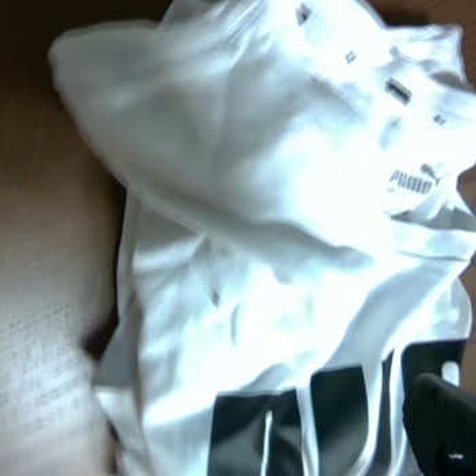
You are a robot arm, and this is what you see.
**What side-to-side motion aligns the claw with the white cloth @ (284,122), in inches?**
1.1 in to the right

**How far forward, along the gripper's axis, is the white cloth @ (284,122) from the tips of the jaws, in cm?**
7.9 cm

